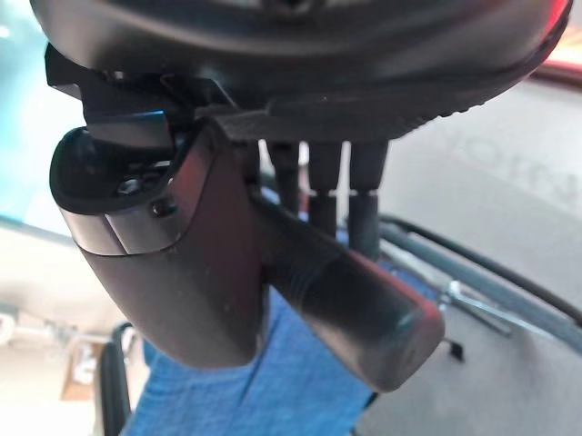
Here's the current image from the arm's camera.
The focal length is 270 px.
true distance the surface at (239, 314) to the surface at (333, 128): 0.057 m
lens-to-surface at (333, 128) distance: 0.073 m
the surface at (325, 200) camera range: 0.127 m
